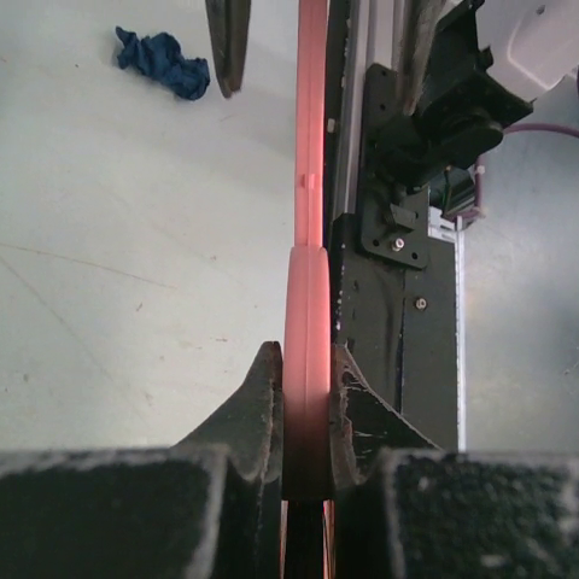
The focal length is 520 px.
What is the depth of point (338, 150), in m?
0.457
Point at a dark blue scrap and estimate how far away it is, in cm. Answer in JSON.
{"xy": [155, 54], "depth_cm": 37.3}
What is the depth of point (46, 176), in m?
0.328
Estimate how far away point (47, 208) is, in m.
0.323
